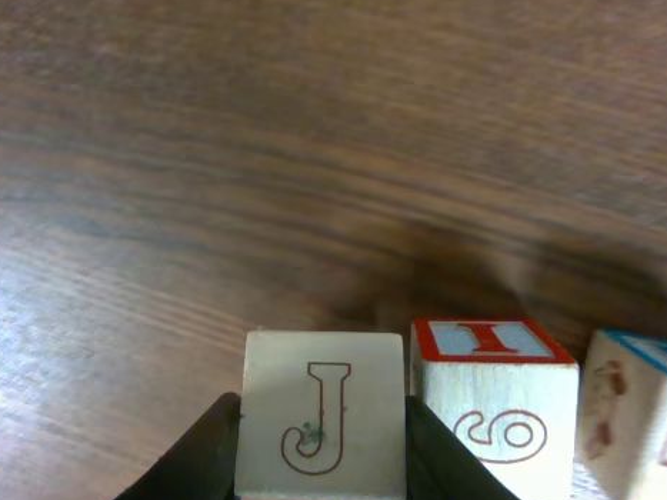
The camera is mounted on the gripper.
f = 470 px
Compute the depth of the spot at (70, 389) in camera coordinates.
0.133 metres
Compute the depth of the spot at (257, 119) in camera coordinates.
0.118 metres
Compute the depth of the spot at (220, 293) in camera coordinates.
0.125 metres
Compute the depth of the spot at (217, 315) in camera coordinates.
0.126 metres
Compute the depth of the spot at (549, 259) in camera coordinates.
0.117 metres
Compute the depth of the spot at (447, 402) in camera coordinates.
0.094 metres
